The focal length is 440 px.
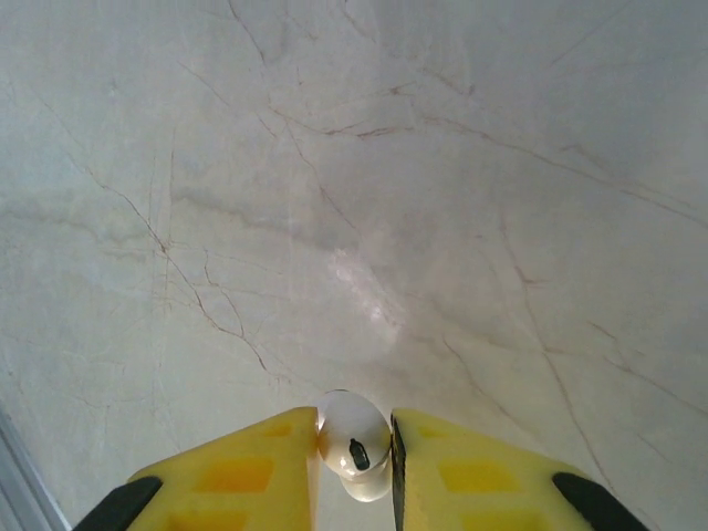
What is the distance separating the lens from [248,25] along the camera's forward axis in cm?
11.2

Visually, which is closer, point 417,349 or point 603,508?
point 603,508

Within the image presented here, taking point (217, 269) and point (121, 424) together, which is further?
point (121, 424)

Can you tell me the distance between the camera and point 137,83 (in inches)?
5.32

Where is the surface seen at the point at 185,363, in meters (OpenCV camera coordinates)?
(-0.054, 0.032, 0.143)

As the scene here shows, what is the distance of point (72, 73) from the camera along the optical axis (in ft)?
0.494

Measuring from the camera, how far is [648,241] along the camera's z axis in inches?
3.03

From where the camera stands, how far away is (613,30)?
7.5cm

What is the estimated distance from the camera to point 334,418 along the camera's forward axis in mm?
88

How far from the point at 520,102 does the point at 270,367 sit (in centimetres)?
9.2

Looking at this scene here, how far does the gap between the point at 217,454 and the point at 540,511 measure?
0.160 ft

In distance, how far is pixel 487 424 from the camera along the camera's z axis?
96 millimetres

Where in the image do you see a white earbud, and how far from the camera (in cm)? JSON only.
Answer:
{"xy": [354, 440], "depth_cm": 8.6}

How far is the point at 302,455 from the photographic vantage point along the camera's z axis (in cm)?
7.0

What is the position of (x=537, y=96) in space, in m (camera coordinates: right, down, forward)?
(0.036, -0.033, 0.082)

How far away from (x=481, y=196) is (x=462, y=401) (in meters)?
0.046

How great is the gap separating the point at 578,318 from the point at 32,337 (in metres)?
0.214

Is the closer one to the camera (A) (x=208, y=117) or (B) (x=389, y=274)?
(B) (x=389, y=274)
